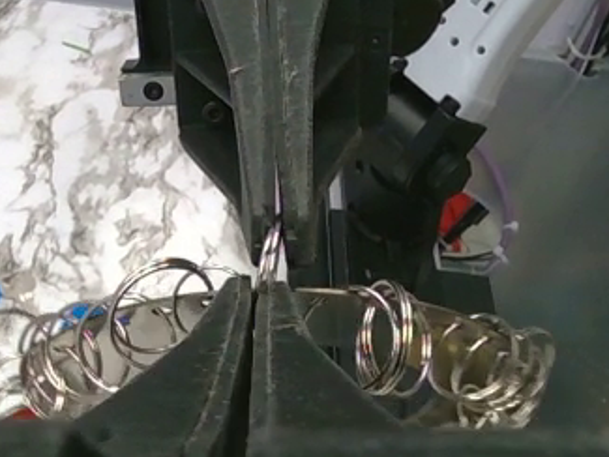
Distance (the point at 546,105, the point at 190,42) (centimetres) = 63.9
closest between the point at 190,42 and the point at 546,105 = point at 190,42
lens-to-point at 593,424 distance (centimetres) = 52.9
depth reading for the point at 199,225 (centimetres) = 57.4
farther from viewpoint the point at 274,96 vs the point at 81,270 = point at 81,270
distance camera to the point at 19,313 (centimetres) = 49.1
